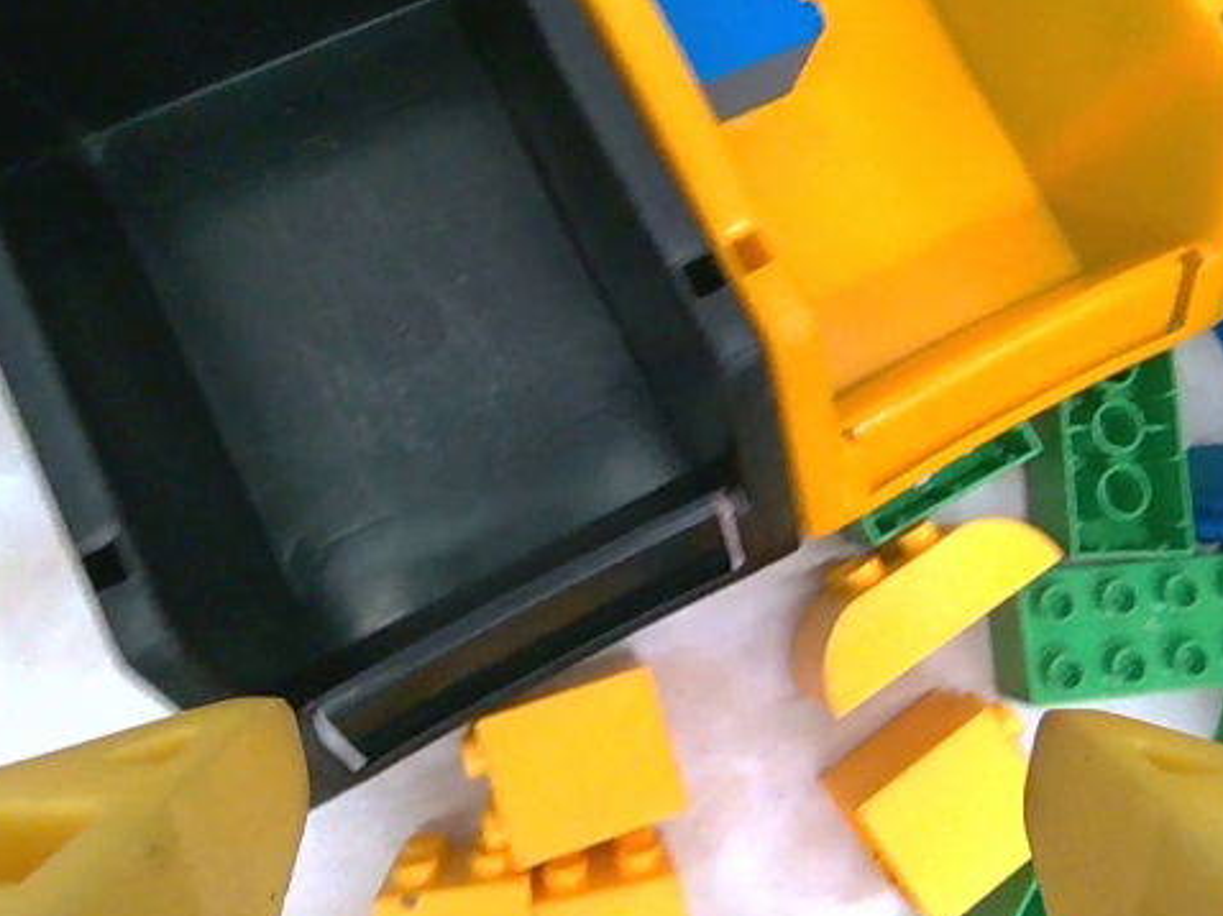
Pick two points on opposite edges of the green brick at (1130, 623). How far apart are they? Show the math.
Real span ~ 3.1 cm
Opposite edges: (1123, 561), (1138, 693)
Span in the image = sqrt((1138 - 1123)**2 + (693 - 561)**2) = 133 px
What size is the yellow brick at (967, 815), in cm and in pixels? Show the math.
Real span ~ 4.2 cm
Opposite edges: (893, 719), (1011, 873)
Span in the image = sqrt((1011 - 893)**2 + (873 - 719)**2) = 194 px
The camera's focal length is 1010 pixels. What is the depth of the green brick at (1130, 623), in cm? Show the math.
Depth = focal length * real span / span in the image = 1010 * 3.1 / 133 = 23.5 cm
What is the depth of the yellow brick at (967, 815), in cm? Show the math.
Depth = focal length * real span / span in the image = 1010 * 4.2 / 194 = 21.9 cm
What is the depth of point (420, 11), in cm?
26.5
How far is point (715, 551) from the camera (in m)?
0.22
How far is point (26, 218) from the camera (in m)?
0.19
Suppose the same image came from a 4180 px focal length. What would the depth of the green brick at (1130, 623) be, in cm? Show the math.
Depth = focal length * real span / span in the image = 4180 * 3.1 / 133 = 97.4 cm
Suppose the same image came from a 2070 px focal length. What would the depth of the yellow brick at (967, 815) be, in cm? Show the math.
Depth = focal length * real span / span in the image = 2070 * 4.2 / 194 = 44.8 cm
